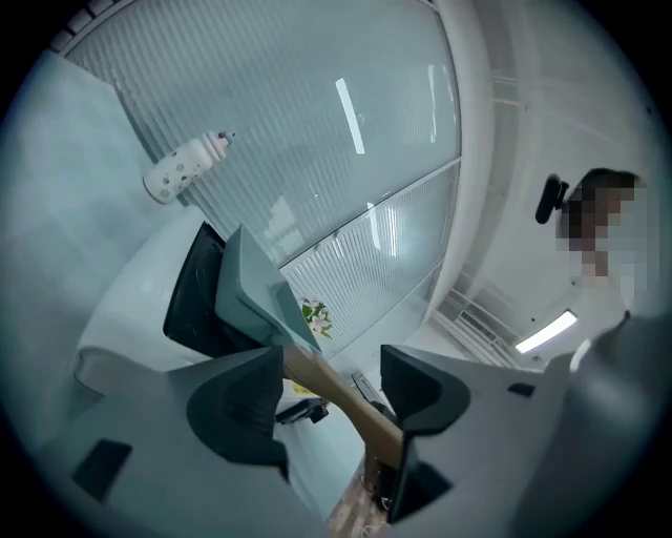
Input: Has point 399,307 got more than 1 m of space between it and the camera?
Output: yes
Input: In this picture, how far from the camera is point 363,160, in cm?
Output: 54.4 cm
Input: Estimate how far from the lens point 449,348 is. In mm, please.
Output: 2649 mm
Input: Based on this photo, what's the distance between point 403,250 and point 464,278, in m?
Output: 2.656 m
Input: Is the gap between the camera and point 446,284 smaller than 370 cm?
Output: yes
